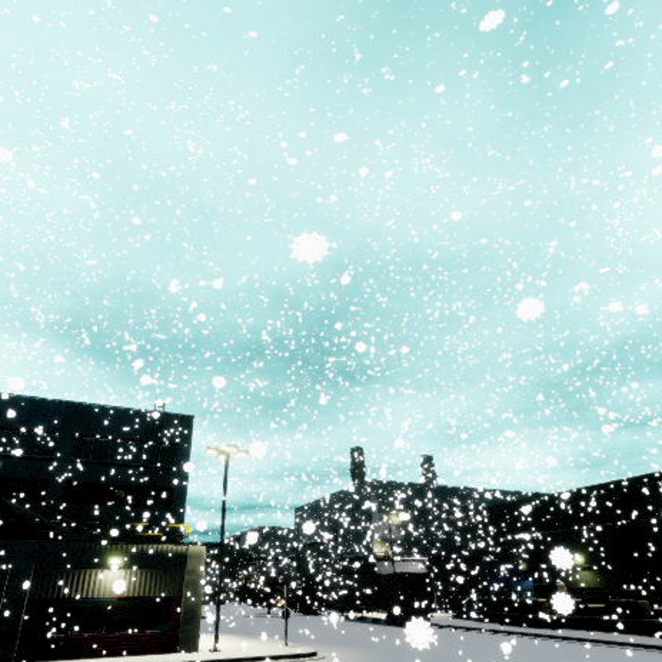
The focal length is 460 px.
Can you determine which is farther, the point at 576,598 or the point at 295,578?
the point at 295,578

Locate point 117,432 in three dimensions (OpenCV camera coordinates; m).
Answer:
(-15.54, 7.48, 31.62)

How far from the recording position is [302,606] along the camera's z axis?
51.0 m

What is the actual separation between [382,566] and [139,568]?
37959 millimetres

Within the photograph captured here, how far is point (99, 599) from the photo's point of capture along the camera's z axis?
20.3 meters

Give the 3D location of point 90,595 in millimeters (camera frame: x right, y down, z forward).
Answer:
(-11567, 12743, 20199)

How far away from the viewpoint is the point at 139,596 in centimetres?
2106

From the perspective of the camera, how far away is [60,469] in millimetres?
28695

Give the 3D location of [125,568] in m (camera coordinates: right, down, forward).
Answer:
(-10.38, 11.97, 21.35)

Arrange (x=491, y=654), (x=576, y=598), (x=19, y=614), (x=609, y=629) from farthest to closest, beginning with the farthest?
(x=576, y=598)
(x=609, y=629)
(x=491, y=654)
(x=19, y=614)

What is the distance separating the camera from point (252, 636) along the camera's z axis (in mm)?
27041

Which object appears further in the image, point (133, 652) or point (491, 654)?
point (491, 654)

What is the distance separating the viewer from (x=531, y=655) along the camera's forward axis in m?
21.2

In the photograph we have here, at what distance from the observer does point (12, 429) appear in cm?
2872

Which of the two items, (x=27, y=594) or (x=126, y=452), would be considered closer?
(x=27, y=594)

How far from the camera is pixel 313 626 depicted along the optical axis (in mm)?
36850

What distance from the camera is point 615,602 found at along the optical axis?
28.1 m

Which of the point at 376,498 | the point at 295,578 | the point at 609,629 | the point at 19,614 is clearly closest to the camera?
the point at 19,614

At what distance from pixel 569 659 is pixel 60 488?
97.9 ft

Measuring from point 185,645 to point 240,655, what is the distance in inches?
130

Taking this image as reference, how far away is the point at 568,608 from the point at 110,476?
33.6 meters

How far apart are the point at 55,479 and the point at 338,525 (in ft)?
139

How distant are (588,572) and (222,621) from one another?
34.0 metres
